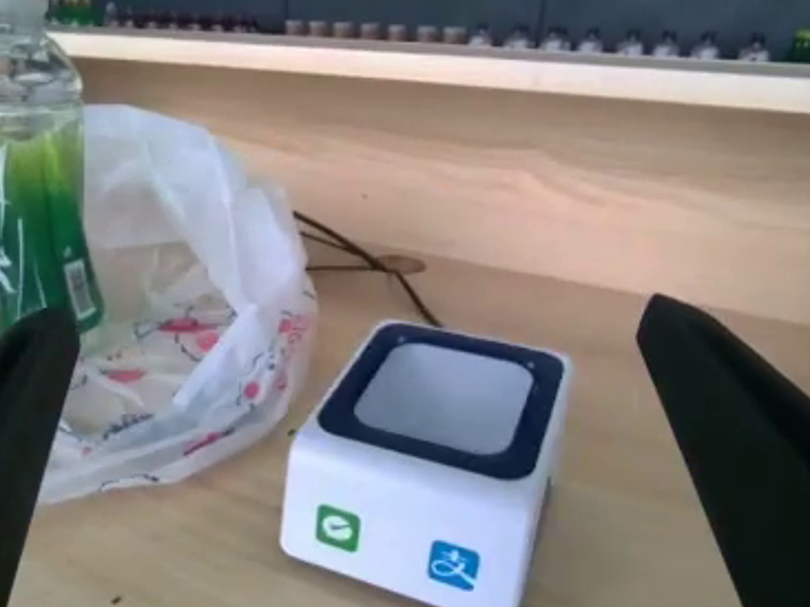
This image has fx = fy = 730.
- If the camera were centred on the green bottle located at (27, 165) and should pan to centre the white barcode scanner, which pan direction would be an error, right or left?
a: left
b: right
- a
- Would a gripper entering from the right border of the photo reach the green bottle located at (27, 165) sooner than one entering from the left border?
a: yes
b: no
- b
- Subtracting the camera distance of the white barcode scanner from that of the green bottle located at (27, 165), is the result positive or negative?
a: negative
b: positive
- b
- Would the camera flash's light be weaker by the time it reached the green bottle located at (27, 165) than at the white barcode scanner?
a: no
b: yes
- b
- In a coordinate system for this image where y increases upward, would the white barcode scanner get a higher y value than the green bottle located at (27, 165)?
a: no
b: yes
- a
